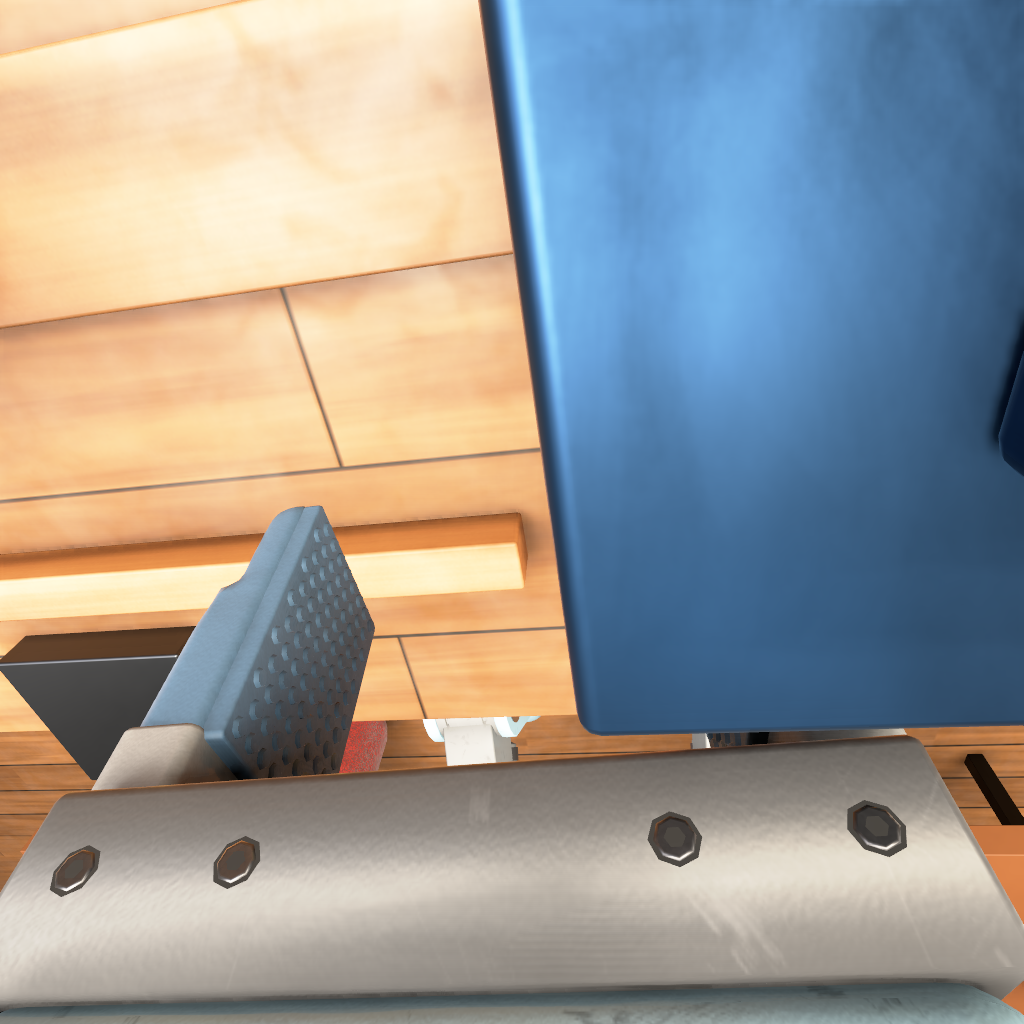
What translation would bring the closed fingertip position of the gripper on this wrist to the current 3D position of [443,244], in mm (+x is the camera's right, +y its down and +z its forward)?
(-25, -112, 105)

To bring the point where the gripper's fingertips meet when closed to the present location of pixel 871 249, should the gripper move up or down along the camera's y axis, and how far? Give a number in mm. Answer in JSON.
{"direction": "up", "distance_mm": 22}

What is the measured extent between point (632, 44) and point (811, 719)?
0.046m

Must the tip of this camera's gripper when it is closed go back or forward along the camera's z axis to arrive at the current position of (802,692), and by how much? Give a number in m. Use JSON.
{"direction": "back", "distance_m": 0.085}

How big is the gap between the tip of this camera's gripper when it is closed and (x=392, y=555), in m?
0.189

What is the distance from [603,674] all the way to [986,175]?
0.121ft

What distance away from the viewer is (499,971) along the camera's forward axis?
51 mm

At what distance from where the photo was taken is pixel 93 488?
34.1 cm

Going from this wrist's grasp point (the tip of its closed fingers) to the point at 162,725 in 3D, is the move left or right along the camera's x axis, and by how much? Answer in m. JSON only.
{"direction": "left", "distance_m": 0.047}

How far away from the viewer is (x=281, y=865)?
60 mm

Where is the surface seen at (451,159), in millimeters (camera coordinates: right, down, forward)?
(-22, -127, 220)

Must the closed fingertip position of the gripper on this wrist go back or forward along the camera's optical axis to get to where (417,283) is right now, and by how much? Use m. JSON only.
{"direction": "forward", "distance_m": 0.135}

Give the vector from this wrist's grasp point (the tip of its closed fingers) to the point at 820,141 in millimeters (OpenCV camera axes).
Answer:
(15, -26, -103)

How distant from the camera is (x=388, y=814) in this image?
63 mm

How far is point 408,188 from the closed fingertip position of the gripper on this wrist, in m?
0.165

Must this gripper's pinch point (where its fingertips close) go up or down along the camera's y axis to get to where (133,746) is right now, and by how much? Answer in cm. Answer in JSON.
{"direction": "down", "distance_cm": 2.2}

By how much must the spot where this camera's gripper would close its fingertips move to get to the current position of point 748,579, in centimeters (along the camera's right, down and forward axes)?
(1.7, -0.4, -9.0)

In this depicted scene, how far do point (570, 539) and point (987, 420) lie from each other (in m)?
0.024

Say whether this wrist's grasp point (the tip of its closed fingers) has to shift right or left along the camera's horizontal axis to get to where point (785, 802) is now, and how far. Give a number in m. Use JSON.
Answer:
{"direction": "right", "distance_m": 0.027}

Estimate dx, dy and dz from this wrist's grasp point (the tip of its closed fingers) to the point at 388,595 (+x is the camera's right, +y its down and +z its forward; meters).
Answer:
(-0.065, 0.036, 0.194)
